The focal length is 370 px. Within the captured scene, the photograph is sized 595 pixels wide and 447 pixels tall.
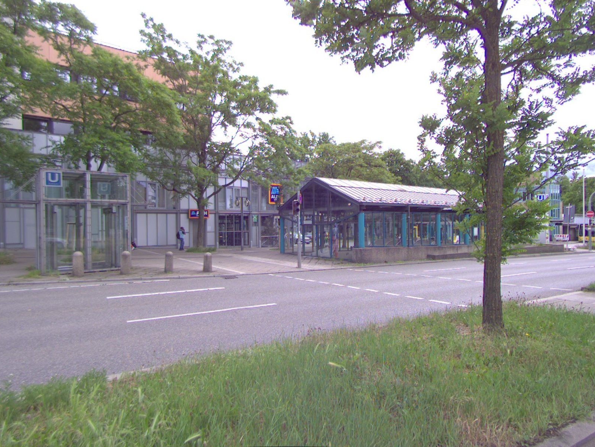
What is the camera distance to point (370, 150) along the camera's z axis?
33.2 m

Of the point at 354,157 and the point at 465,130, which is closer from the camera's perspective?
the point at 465,130

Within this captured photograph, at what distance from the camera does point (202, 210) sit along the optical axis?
2585cm

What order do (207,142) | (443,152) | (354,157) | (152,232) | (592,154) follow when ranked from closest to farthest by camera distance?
(592,154), (443,152), (207,142), (152,232), (354,157)

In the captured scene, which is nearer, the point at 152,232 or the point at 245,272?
the point at 245,272

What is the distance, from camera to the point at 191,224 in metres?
30.8

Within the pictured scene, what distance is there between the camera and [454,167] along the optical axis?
17.7 ft

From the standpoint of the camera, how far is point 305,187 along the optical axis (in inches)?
889

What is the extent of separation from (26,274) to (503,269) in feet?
56.2

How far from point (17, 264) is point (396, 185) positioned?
69.5 ft

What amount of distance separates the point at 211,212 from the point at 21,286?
21189 millimetres

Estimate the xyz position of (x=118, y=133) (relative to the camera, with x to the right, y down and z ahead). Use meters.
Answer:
(-7.67, -3.68, 15.58)

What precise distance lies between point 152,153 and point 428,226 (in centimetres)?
1839

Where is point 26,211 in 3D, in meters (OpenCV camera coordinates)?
(-17.52, -0.72, 23.34)

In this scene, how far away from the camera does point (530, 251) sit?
90.4ft

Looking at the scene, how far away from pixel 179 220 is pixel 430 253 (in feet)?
62.6

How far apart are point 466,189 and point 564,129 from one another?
4.02 ft

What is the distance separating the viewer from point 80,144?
14.9 m

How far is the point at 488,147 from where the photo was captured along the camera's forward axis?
428cm

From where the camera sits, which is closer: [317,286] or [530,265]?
[317,286]

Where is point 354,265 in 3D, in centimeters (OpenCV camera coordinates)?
(264, 187, 1704)

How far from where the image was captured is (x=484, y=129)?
4097 mm

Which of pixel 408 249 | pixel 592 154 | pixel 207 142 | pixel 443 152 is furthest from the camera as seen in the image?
pixel 207 142
